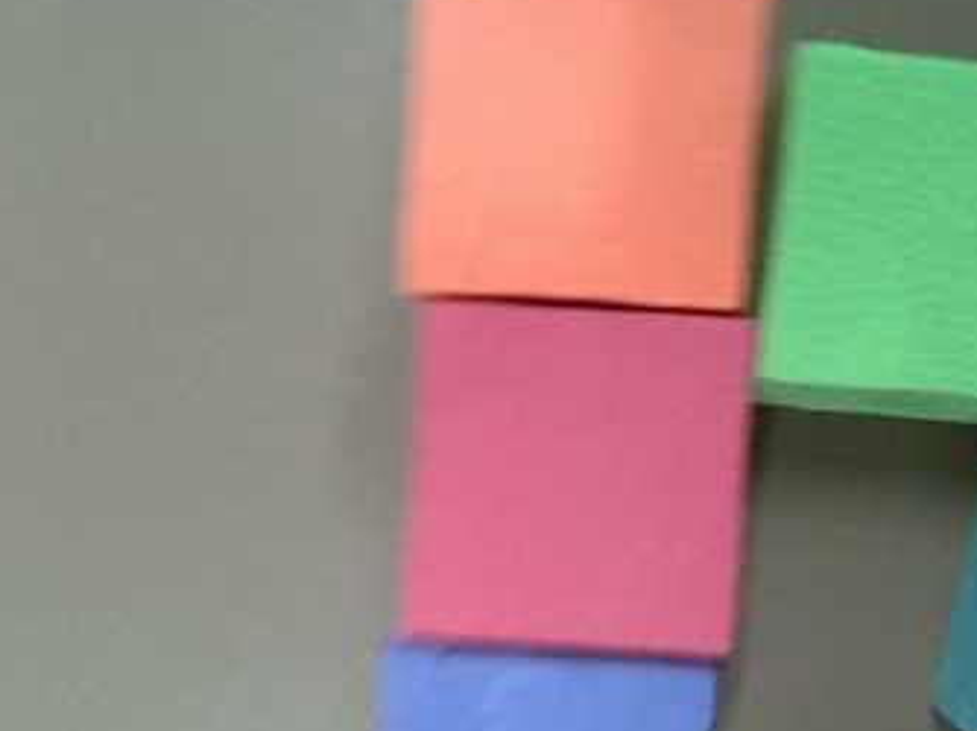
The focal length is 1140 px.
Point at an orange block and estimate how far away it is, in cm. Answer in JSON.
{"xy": [583, 115], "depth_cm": 19.6}
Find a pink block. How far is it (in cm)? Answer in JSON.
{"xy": [577, 431], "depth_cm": 20.0}
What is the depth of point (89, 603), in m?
0.266
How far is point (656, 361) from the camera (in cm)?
20.0
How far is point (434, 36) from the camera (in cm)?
19.4
